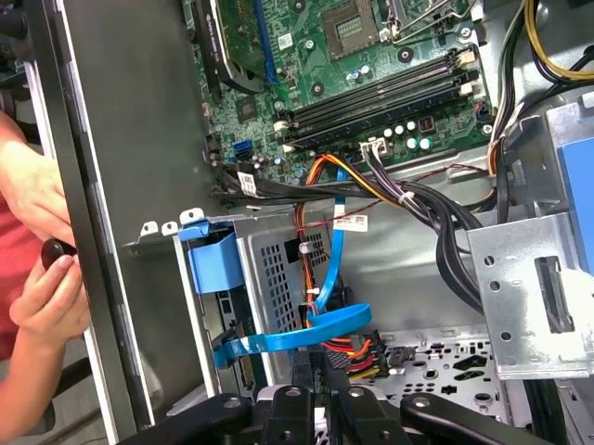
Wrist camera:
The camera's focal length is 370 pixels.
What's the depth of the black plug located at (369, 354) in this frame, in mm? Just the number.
274
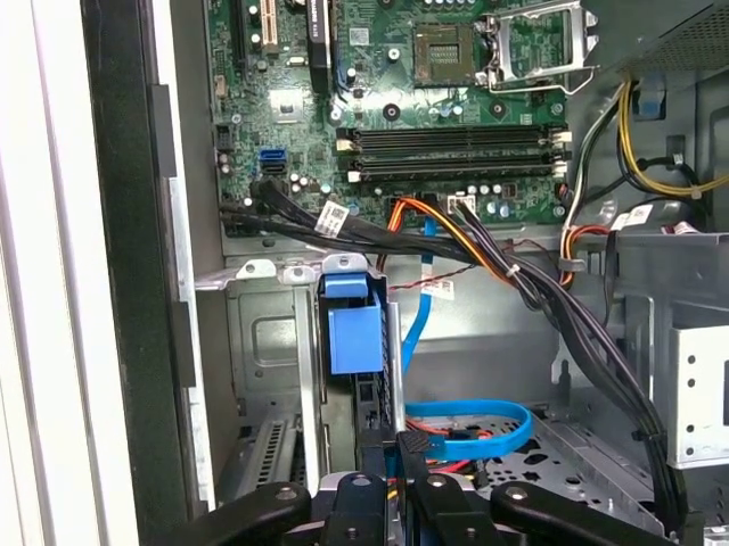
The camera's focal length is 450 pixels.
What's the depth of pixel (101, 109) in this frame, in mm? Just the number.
149
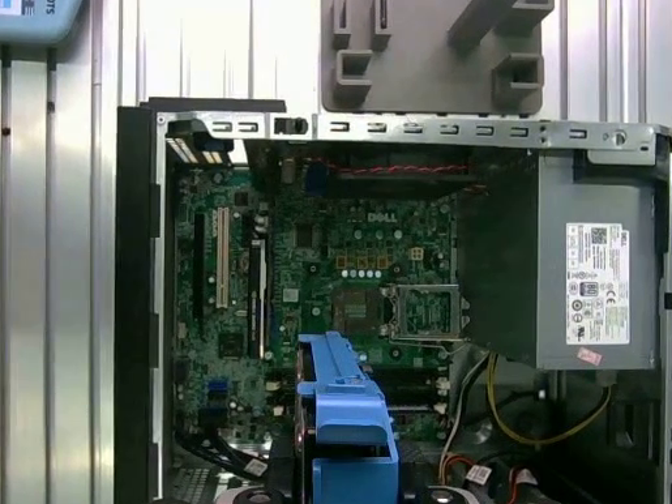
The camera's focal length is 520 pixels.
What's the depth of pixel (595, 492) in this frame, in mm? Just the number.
402
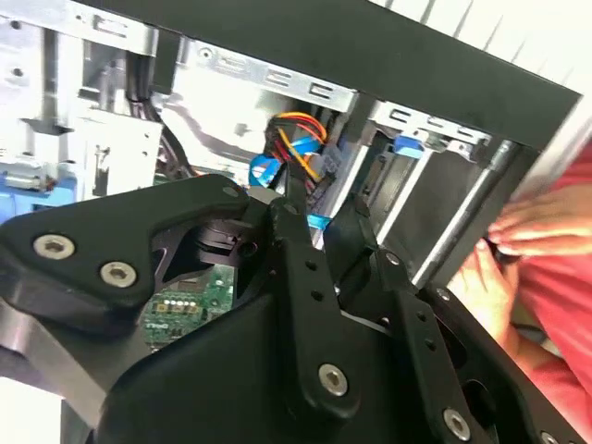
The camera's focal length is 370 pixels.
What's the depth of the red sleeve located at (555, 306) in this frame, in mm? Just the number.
678
